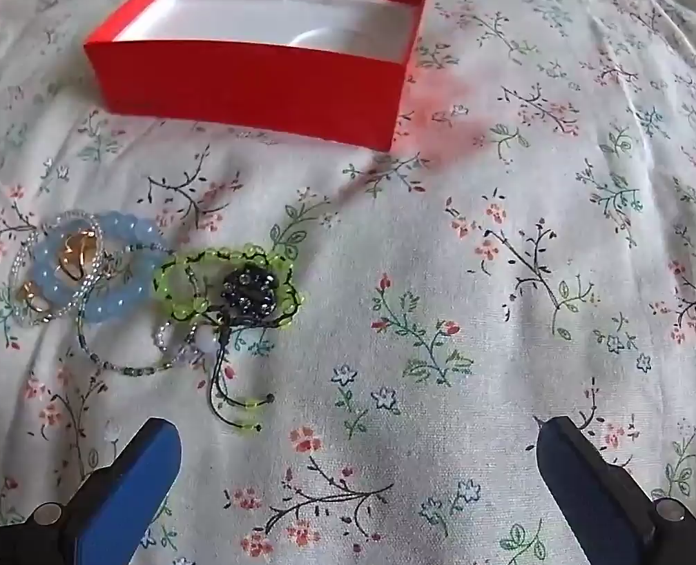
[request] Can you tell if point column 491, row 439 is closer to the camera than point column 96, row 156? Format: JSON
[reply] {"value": true}
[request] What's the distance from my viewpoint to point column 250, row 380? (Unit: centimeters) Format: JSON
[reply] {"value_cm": 16.4}
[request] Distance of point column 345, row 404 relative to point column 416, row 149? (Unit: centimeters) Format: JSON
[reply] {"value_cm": 13.7}
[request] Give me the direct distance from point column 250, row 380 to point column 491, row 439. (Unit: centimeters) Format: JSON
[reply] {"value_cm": 9.8}
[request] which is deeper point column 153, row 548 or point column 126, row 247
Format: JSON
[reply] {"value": "point column 126, row 247"}
